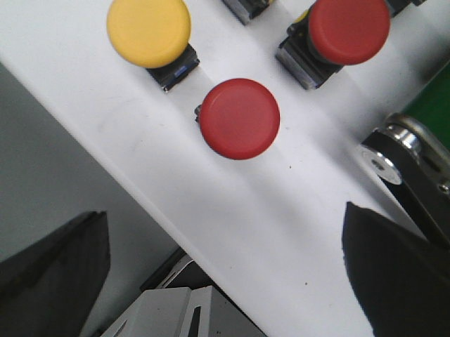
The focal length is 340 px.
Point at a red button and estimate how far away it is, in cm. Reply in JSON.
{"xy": [240, 112], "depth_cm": 16.1}
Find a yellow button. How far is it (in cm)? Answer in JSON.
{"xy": [149, 31], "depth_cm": 15.5}
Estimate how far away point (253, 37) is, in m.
0.234
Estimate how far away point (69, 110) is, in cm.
22.8
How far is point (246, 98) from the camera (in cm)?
16.1
